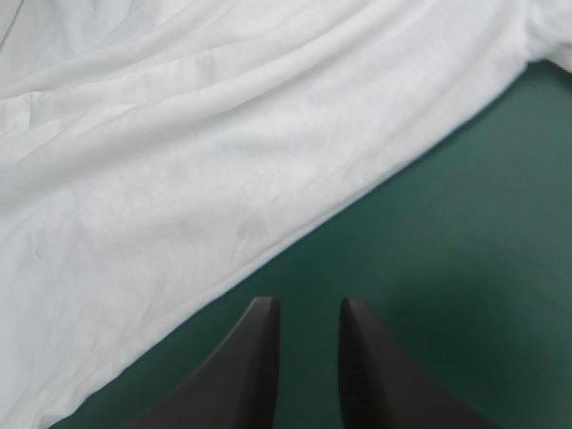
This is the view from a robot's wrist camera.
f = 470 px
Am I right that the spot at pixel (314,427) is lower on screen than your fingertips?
yes
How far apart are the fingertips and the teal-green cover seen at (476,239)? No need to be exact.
4 inches
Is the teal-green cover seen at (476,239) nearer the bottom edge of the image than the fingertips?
no
